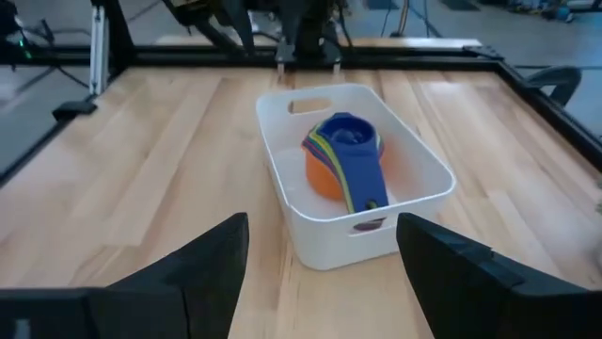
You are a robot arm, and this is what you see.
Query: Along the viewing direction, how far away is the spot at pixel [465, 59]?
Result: Maybe 59.1 cm.
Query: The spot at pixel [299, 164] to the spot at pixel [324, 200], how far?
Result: They're about 6.8 cm apart.
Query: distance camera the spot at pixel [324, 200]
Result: It's about 33.9 cm away.
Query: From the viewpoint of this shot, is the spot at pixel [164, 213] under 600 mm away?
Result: yes
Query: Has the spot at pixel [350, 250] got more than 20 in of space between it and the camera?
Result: no
